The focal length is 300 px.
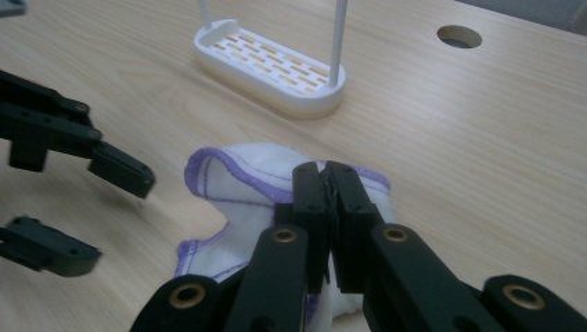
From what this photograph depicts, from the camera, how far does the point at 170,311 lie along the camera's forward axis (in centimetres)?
5.1

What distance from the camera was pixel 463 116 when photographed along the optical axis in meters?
0.270

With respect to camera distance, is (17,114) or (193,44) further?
(193,44)

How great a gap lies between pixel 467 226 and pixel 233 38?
0.285 meters

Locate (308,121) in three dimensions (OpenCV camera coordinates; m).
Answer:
(0.013, -0.040, 0.269)

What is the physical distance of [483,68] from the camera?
0.311m

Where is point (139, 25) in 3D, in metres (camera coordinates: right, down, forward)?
(-0.189, -0.173, 0.368)

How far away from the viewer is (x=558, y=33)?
0.347 meters

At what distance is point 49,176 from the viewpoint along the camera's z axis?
23.6 centimetres

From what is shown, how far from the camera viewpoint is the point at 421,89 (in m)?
0.293

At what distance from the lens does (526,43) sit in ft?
1.105

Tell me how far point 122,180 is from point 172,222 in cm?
4.3

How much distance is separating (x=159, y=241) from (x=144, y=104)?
5.70 inches

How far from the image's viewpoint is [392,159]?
24.2 centimetres

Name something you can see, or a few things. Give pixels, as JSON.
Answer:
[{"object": "cloth", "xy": [229, 181]}]

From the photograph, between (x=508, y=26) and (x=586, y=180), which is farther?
(x=508, y=26)

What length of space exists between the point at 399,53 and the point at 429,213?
19.5cm

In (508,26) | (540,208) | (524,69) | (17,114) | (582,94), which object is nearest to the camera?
(17,114)
